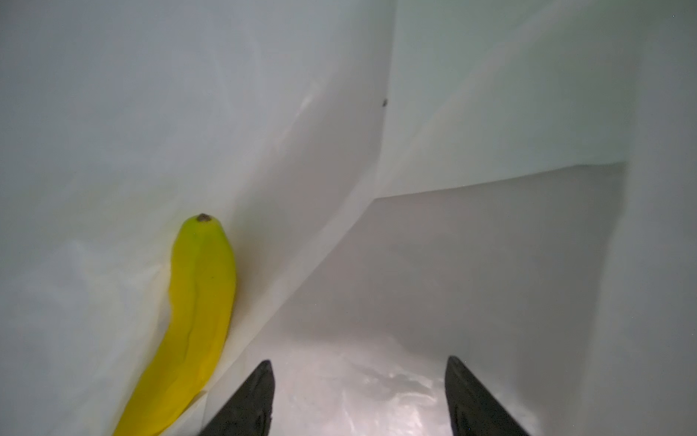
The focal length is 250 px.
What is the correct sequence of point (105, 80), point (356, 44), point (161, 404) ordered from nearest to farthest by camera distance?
1. point (356, 44)
2. point (161, 404)
3. point (105, 80)

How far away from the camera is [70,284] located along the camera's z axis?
225 mm

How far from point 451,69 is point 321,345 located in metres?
0.144

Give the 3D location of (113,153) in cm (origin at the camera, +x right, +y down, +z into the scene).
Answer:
(-18.2, -4.6, 20.2)

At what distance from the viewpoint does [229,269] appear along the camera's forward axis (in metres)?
0.154

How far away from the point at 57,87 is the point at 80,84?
34 mm

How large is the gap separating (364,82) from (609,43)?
9.7 cm

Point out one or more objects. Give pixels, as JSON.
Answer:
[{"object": "yellow banana", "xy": [200, 303]}]

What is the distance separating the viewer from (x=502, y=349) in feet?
0.346

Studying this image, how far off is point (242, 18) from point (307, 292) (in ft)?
0.515

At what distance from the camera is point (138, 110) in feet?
0.626

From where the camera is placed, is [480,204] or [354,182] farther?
[354,182]

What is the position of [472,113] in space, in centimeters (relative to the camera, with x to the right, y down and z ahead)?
(5.5, -4.3, 11.1)

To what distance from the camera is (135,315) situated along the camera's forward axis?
0.194m

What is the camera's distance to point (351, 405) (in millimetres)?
130

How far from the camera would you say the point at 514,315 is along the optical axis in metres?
0.104

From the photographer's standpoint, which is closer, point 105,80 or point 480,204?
point 480,204

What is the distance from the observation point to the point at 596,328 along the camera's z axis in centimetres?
9.4
